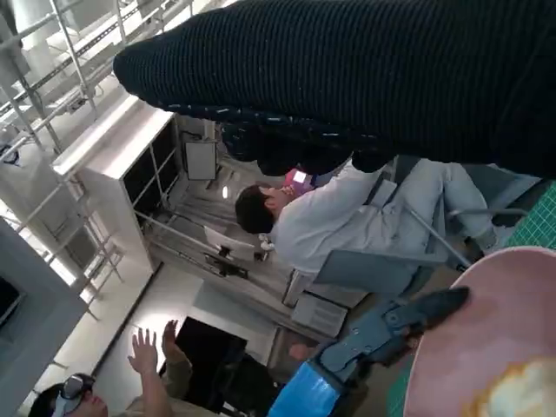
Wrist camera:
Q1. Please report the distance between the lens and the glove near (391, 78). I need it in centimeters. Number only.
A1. 8.3

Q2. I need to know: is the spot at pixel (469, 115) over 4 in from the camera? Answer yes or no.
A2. No

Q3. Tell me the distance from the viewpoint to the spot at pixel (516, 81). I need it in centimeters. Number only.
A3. 7.4

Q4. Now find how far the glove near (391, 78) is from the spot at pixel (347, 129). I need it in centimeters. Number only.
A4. 1.6

